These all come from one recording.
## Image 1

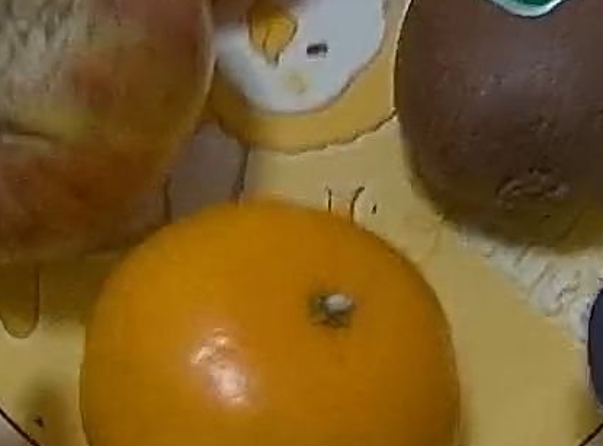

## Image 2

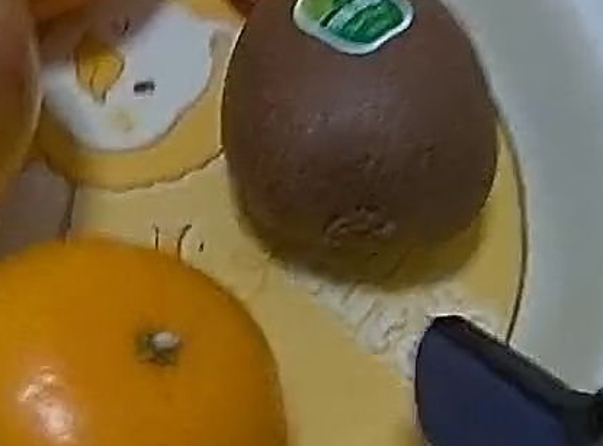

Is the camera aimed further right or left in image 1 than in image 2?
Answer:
left
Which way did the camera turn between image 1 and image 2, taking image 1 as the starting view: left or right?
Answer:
right
